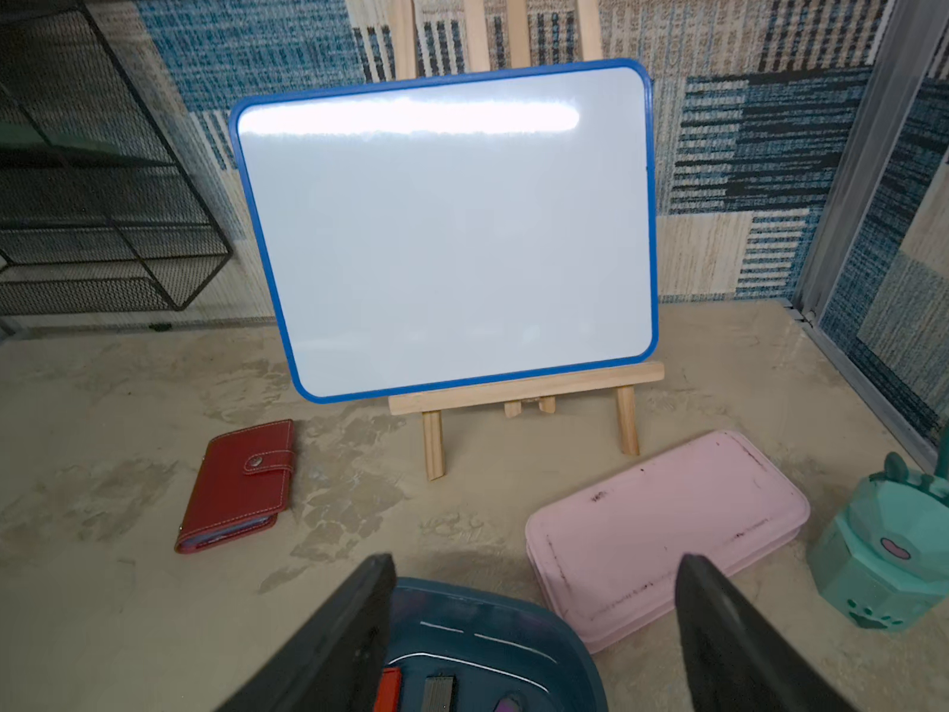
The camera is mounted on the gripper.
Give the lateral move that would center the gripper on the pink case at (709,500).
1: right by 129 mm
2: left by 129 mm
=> 1
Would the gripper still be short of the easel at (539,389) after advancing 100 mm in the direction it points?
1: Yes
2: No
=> 1
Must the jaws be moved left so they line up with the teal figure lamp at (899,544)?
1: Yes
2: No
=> 2
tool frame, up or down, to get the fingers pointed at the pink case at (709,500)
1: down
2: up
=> 1
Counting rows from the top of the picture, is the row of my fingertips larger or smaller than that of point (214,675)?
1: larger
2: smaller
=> 2
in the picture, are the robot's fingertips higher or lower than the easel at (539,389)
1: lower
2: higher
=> 1
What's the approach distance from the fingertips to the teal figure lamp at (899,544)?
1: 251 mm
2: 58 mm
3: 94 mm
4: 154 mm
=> 3
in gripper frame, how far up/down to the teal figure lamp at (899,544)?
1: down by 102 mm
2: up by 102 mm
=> 1
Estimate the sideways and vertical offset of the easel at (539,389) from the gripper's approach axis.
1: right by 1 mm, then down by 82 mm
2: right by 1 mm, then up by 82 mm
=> 1
